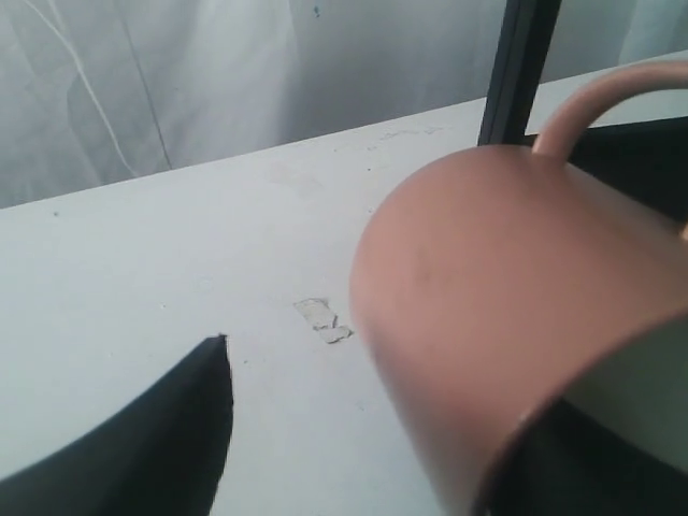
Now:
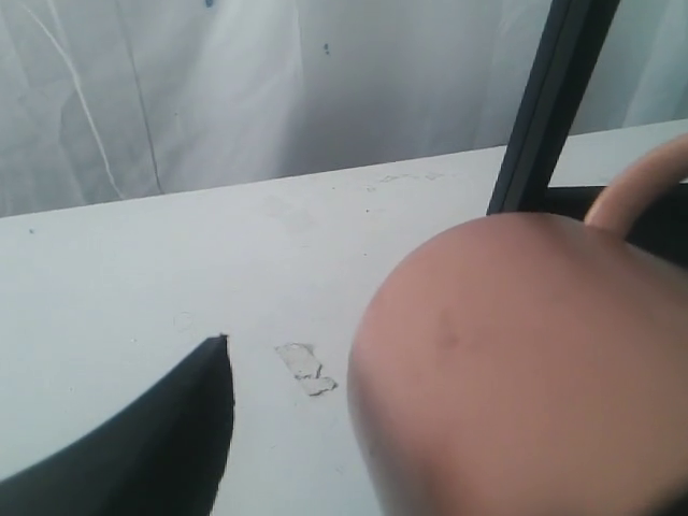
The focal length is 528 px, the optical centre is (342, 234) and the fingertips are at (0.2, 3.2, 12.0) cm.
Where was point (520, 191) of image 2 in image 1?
[502, 131]
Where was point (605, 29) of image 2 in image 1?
out of view
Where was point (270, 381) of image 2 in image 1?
[290, 333]
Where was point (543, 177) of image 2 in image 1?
[521, 119]
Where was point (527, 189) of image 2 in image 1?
[507, 128]
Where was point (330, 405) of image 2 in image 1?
[347, 351]
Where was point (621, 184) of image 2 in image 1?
[560, 115]
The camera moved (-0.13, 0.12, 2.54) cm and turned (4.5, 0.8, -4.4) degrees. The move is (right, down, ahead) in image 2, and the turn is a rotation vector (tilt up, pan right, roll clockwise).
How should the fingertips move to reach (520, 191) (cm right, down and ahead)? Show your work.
Same point in image 1: (502, 131)
Lens distortion: small
Without the rotation = (502, 131) rotated by (-4.5, -0.8, 4.4) degrees = (498, 186)
Parallax in x = 498 - 520 = -22 px
Pixels from centre = 498 - 342 = 156 px
Depth = (focal length * move right - pixels from centre * move ahead) / parallax = (528 * (-0.13) - 156 * 2.54) / (-22) = (-68.64 - 396.24) / (-22) = -464.88 / (-22) = 21.1 cm
Right of the camera = (x - centre x) * depth / focal length = (520 - 342) * 21.1 / 528 = 7.1 cm
Down from the camera = (y - centre y) * depth / focal length = (191 - 234) * 21.1 / 528 = -1.7 cm
From the fingertips = (right, down, depth) - fingertips = (7.1, -1.7, 21.1) - (0.2, 3.2, 12.0) = (6.9, -4.9, 9.1) cm
Between the fingers? no
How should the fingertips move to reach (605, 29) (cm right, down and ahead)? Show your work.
Same point in image 1: out of view, so can't triangulate
Estimated depth ~ 17.1 cm
Right of the camera = (x - centre x) * depth / focal length = (605 - 342) * 17.1 / 528 = 8.5 cm
Down from the camera = (y - centre y) * depth / focal length = (29 - 234) * 17.1 / 528 = -6.6 cm
From the fingertips = (right, down, depth) - fingertips = (8.5, -6.6, 17.1) - (0.2, 3.2, 12.0) = (8.3, -9.8, 5.1) cm
Between the fingers? no
